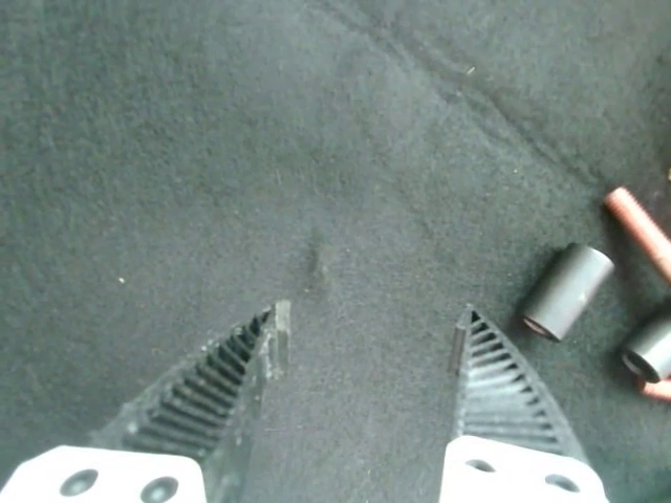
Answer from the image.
Euclidean distance the spot at (x=625, y=93) to the spot at (x=608, y=459) (mm): 137
Euclidean distance the spot at (x=206, y=67) to the spot at (x=521, y=387) (mm): 137
Euclidean distance the spot at (x=356, y=176) to the spot at (x=564, y=469) (mm): 113
